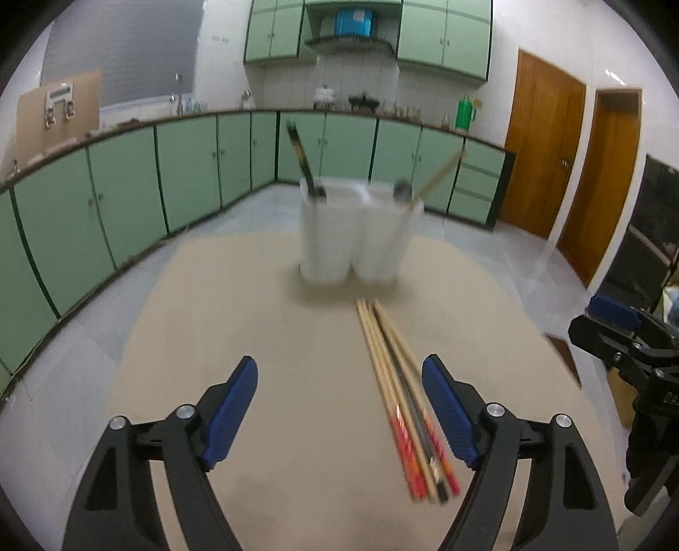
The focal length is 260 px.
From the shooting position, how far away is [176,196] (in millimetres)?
1304

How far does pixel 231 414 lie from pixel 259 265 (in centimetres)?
31.2

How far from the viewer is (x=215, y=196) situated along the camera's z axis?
1640 millimetres

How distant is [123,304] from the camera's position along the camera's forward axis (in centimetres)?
91.3

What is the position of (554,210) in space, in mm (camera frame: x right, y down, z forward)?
(2415, -870, 2083)

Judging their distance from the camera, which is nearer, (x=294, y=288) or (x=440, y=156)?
(x=294, y=288)

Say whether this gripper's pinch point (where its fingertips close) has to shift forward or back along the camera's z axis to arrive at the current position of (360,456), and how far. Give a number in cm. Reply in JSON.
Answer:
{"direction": "forward", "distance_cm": 5.0}

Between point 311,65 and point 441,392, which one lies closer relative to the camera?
point 441,392

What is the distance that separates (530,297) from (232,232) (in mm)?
1937

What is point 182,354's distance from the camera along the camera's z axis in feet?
0.767

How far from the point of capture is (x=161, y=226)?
1.272m

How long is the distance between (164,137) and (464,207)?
230.5 cm

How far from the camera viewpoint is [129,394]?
0.595ft

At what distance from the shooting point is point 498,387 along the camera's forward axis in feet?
0.789

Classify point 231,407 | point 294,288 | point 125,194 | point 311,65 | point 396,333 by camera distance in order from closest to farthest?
point 231,407
point 396,333
point 294,288
point 125,194
point 311,65

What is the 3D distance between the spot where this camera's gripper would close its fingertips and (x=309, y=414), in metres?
0.111

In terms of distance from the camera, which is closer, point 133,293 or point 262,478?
point 262,478

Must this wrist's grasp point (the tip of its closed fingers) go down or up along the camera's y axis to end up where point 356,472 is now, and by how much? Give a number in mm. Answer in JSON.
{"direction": "down", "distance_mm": 112}

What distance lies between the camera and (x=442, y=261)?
44.4cm

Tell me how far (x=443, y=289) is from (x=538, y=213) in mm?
2868

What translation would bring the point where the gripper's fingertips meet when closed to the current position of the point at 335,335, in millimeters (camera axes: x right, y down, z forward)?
(-3, 17, 155)

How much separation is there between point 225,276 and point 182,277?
70 millimetres

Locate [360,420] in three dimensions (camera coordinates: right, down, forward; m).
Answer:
(0.018, 0.116, 0.208)

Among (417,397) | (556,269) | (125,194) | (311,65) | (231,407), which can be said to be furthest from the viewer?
(311,65)

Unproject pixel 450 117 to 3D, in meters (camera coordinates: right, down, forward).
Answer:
(0.952, -1.462, 1.726)

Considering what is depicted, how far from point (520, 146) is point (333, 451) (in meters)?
2.972

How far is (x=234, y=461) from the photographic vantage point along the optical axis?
162 mm
